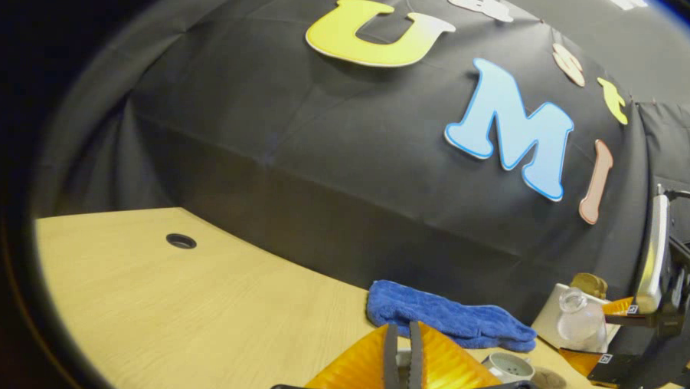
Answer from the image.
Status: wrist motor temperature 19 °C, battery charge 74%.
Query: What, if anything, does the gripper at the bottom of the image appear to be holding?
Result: The gripper does not appear to be holding anything.
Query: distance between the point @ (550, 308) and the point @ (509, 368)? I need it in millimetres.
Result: They're about 420 mm apart.
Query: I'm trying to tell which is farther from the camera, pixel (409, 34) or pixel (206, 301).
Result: pixel (409, 34)
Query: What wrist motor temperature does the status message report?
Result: 19 °C
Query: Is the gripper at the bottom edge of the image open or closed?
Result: Nearly closed
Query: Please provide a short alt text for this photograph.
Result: A wide-angle view shows a light wooden tabletop with assorted items in front of a black backdrop decorated with colourful letters.
